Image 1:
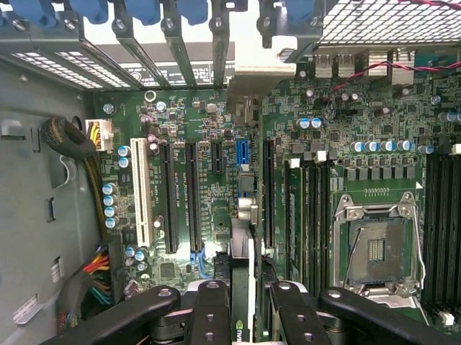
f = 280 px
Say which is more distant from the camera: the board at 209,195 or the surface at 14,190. board at 209,195
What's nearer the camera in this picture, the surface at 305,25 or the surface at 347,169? surface at 305,25
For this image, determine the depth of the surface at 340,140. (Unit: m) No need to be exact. 0.24
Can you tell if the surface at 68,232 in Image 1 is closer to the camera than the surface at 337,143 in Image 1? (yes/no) yes
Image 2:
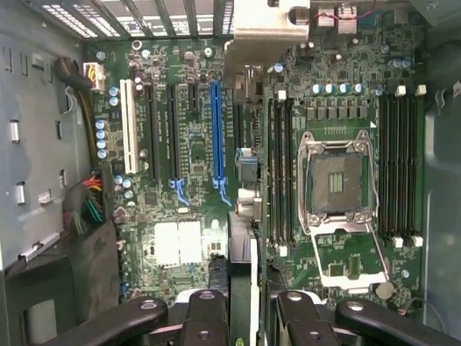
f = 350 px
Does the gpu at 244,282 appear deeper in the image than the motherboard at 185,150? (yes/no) no
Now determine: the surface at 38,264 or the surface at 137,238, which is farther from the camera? surface at 137,238
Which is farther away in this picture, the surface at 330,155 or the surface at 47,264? surface at 330,155
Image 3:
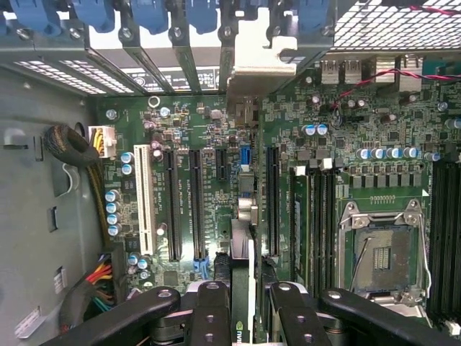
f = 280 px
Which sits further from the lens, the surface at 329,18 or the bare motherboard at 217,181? bare motherboard at 217,181
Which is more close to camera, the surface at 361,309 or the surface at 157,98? surface at 361,309
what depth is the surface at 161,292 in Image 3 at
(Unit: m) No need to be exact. 0.10
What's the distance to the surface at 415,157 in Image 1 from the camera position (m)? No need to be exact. 0.24
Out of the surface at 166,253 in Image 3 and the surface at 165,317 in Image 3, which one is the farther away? surface at 166,253 in Image 3
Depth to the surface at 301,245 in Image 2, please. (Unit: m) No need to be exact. 0.35
